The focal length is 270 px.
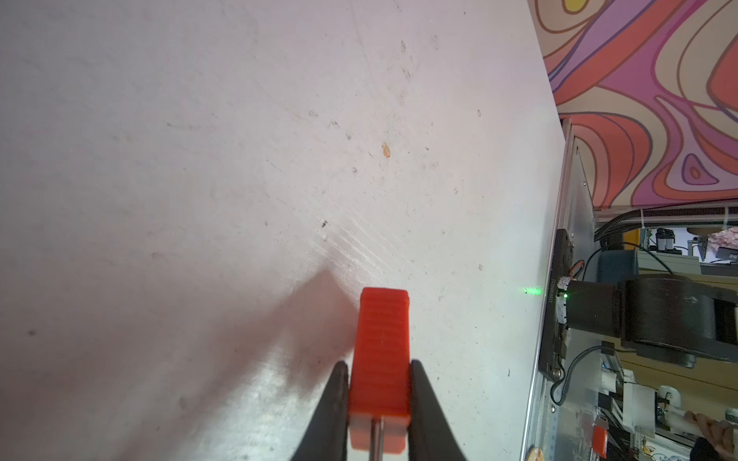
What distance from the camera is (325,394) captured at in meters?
0.08

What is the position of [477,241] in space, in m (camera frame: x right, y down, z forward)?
(0.092, 0.008, 0.223)

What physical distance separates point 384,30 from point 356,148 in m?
0.07

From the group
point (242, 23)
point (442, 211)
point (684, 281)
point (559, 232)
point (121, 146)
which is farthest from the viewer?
point (559, 232)

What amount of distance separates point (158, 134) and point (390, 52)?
0.409 feet

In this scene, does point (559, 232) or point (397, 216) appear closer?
point (397, 216)

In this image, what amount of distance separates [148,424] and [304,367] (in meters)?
0.05

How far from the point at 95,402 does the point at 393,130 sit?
154 mm

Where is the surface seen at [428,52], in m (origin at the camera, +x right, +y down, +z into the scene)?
(0.040, -0.112, 0.177)

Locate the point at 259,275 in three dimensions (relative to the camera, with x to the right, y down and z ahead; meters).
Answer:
(-0.042, 0.016, 0.102)

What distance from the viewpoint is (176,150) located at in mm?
85

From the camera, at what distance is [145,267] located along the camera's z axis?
8.0 centimetres

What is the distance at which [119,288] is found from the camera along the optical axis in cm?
7.6

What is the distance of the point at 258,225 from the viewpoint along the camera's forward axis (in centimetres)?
10.1

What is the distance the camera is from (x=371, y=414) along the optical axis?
0.07 metres

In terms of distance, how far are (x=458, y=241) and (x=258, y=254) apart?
14.9 centimetres

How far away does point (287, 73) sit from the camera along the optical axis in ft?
0.36

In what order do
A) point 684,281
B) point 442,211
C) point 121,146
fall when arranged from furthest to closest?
point 684,281 > point 442,211 > point 121,146

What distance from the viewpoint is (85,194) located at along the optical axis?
72 millimetres

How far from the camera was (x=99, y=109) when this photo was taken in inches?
2.90

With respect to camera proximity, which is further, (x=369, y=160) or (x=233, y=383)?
(x=369, y=160)

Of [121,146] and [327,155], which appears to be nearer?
[121,146]
